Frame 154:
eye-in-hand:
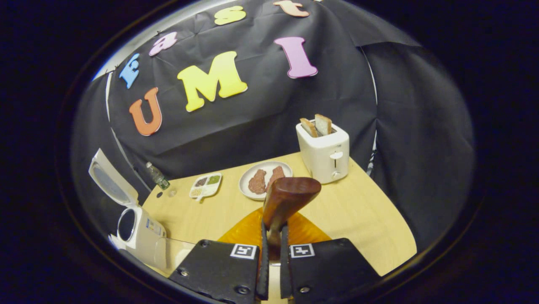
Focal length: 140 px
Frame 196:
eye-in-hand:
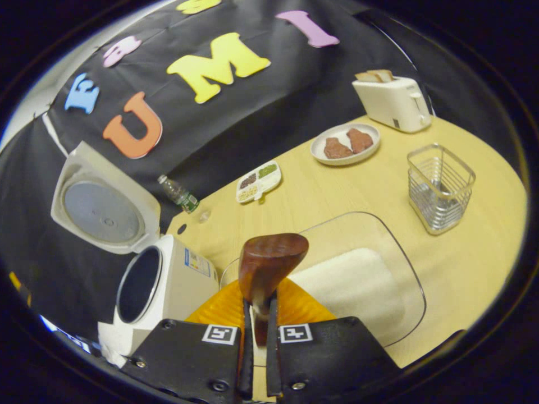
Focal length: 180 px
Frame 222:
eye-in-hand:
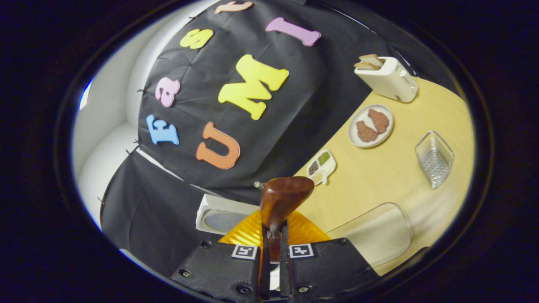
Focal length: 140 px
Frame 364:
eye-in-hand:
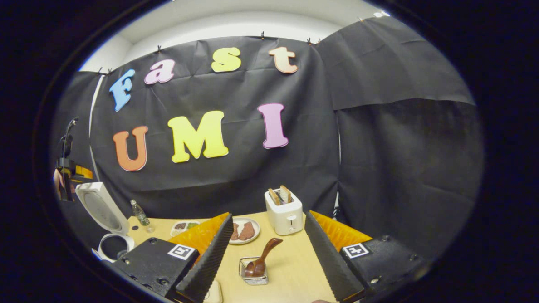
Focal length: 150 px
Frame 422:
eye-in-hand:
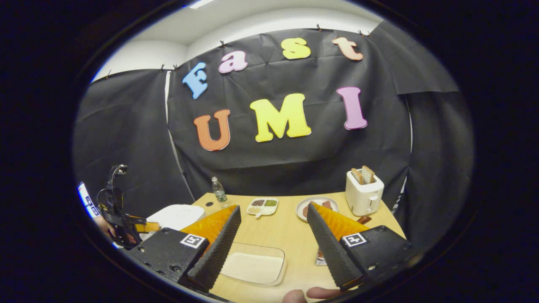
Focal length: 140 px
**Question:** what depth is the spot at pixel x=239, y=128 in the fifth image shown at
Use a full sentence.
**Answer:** Measured from the camera, the spot at pixel x=239, y=128 in the fifth image shown is 888 millimeters away.

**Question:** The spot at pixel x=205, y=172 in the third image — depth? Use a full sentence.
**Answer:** The z-distance from the camera to the spot at pixel x=205, y=172 in the third image is 932 millimeters.

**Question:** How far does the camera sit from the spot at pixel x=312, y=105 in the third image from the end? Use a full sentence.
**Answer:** The distance between the lens and the spot at pixel x=312, y=105 in the third image from the end is 667 millimeters.

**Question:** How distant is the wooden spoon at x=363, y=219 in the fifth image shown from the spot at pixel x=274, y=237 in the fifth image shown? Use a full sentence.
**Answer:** The spot at pixel x=274, y=237 in the fifth image shown and the wooden spoon at x=363, y=219 in the fifth image shown are 358 millimeters apart.

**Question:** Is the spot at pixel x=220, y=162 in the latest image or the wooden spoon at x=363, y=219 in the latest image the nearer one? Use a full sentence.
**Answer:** Looking at the spot at pixel x=220, y=162 in the latest image and the wooden spoon at x=363, y=219 in the latest image, what sits nearer the lens is the wooden spoon at x=363, y=219 in the latest image.

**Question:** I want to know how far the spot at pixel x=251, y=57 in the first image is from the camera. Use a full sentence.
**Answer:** The distance between the lens and the spot at pixel x=251, y=57 in the first image is 536 millimeters.

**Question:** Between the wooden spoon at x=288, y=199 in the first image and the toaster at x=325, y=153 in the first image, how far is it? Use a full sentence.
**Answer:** The direct distance between the toaster at x=325, y=153 in the first image and the wooden spoon at x=288, y=199 in the first image works out to 303 millimeters.

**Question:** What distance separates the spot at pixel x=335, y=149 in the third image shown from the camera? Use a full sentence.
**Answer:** The spot at pixel x=335, y=149 in the third image shown is at a depth of 582 millimeters.

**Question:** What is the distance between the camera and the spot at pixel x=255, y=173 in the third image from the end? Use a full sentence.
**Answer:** The distance between the camera and the spot at pixel x=255, y=173 in the third image from the end comes out to 909 millimeters.

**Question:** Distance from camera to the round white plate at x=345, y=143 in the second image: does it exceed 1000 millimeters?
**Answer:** No.

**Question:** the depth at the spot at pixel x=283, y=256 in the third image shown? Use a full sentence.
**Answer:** Seen from the camera, the spot at pixel x=283, y=256 in the third image shown lies at a depth of 59 millimeters.

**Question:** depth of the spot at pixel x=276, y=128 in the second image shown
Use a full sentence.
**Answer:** The spot at pixel x=276, y=128 in the second image shown appears at a camera distance of 688 millimeters.

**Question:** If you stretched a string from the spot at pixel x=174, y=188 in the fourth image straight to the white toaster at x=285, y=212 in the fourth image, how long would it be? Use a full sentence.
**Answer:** Going straight from the spot at pixel x=174, y=188 in the fourth image to the white toaster at x=285, y=212 in the fourth image covers 696 millimeters.

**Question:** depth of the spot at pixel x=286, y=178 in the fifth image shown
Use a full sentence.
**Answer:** The z-distance from the camera to the spot at pixel x=286, y=178 in the fifth image shown is 888 millimeters.

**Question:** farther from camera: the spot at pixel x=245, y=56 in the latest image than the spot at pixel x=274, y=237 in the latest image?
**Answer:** Yes.

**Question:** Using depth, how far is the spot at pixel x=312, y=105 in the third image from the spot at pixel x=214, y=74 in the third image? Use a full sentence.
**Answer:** In the real scene, the spot at pixel x=312, y=105 in the third image and the spot at pixel x=214, y=74 in the third image are separated by 608 millimeters, point to point.

